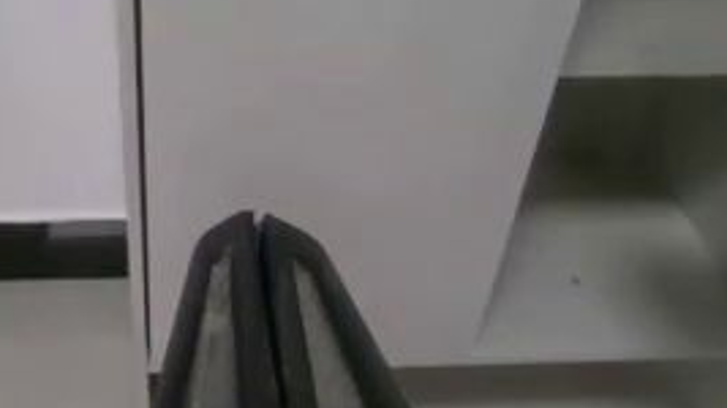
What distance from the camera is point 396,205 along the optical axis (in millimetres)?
607

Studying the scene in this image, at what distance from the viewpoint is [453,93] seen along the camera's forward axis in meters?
0.565

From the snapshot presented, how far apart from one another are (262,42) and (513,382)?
45.1 centimetres

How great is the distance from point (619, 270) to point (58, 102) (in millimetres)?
525

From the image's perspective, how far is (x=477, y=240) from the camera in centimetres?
64.3

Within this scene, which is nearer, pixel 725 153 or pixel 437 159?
pixel 437 159

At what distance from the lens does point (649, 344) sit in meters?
0.755

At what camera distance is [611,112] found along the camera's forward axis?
92.9 centimetres

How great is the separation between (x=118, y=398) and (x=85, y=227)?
0.191m

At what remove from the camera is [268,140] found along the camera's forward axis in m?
0.555

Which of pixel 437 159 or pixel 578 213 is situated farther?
pixel 578 213

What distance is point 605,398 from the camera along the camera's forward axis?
2.818ft

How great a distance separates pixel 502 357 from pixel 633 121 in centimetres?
33.2

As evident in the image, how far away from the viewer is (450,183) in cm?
60.6

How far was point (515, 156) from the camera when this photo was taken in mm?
600

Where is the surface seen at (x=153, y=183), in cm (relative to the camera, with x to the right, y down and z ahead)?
(-13.4, -1.3, 55.3)

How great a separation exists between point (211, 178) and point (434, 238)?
16.5 centimetres

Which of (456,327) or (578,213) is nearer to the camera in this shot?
(456,327)

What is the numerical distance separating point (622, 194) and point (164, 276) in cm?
48.2

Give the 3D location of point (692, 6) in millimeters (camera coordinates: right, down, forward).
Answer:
(243, -148, 752)

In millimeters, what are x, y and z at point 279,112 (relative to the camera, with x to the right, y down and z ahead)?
(-54, -55, 547)
